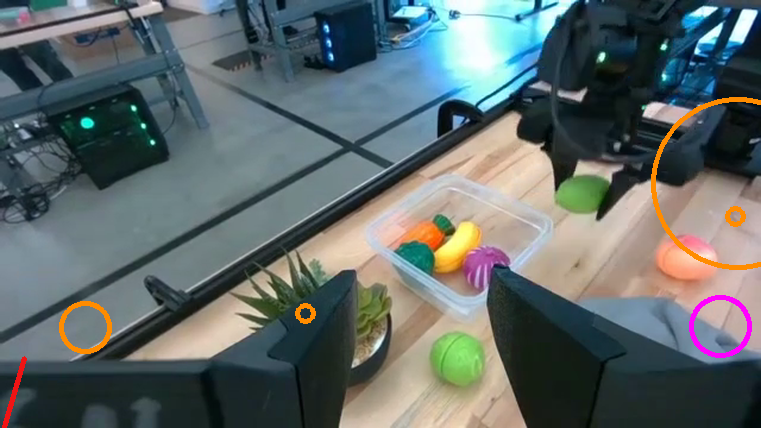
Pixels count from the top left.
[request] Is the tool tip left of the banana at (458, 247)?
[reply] yes
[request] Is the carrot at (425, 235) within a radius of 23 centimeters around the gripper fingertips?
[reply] no
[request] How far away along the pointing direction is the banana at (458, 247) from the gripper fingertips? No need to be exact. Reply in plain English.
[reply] Along the gripper's pointing direction, the banana at (458, 247) lies ahead of the fingertips by 34 centimeters.
